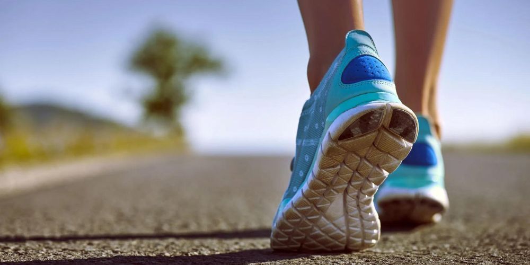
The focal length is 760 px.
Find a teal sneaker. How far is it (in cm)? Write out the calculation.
Pixel: (344, 154)
Edges: (314, 249), (371, 38)
Apparent size = √((371 - 314)² + (249 - 38)²) = 219 px
True size ≈ 18.8 cm
Depth = focal length × true size / apparent size = 760 × 18.8 / 219 = 65.2 cm
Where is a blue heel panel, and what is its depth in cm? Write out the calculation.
Pixel: (364, 70)
Edges: (342, 71), (387, 69)
Apparent size = √((387 - 342)² + (71 - 69)²) = 45 px
True size ≈ 3.8 cm
Depth = focal length × true size / apparent size = 760 × 3.8 / 45 = 64.2 cm
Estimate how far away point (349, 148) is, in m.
0.621
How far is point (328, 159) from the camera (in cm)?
62.9
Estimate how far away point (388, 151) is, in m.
0.627
